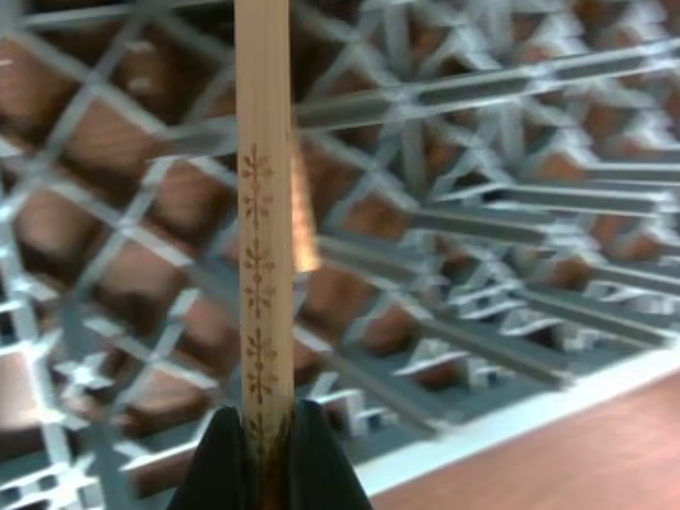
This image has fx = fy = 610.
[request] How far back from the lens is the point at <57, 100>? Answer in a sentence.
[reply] The point at <57, 100> sits 21.8cm from the camera.
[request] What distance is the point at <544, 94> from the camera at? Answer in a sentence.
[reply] The point at <544, 94> lies at roughly 30.2cm from the camera.
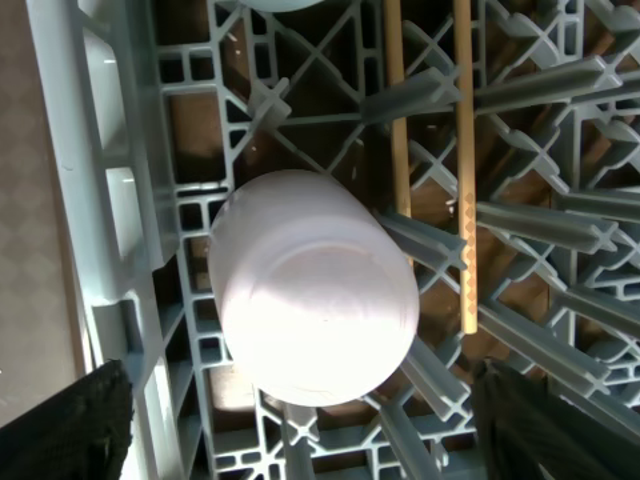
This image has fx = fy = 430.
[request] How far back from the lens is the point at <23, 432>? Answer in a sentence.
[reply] The point at <23, 432> sits 6.0cm from the camera.
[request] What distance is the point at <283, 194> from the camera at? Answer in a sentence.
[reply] The point at <283, 194> lies at roughly 14.7cm from the camera.
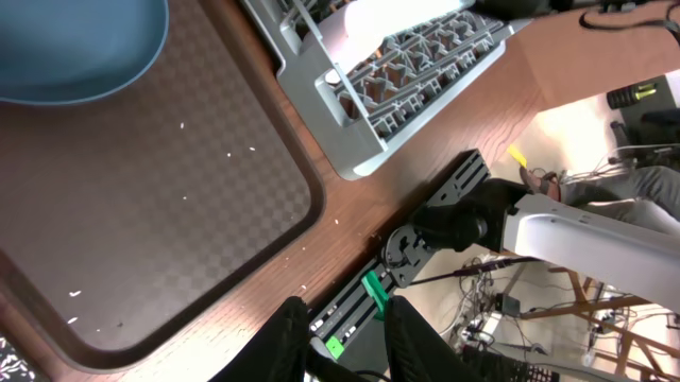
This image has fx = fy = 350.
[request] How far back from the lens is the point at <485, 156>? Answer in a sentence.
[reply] The point at <485, 156> sits 66.6cm from the camera.
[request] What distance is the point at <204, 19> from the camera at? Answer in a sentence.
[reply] The point at <204, 19> lies at roughly 39.3cm from the camera.
